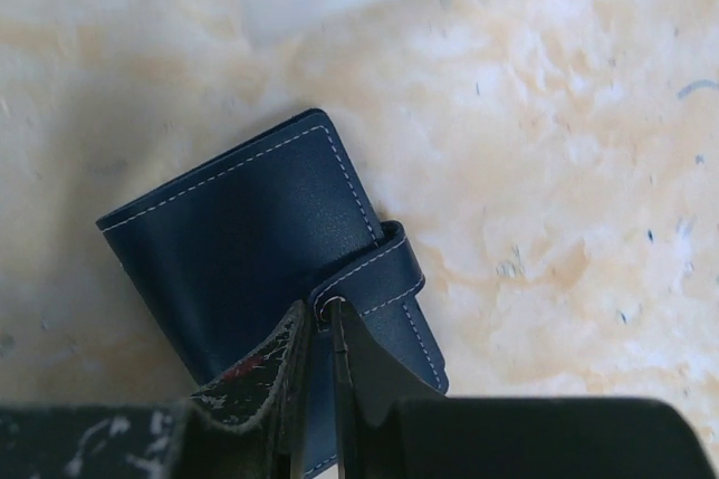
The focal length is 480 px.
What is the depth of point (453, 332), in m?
0.18
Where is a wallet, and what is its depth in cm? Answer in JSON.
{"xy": [257, 235], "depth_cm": 14.2}
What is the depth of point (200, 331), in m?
0.14
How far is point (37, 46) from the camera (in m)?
0.13
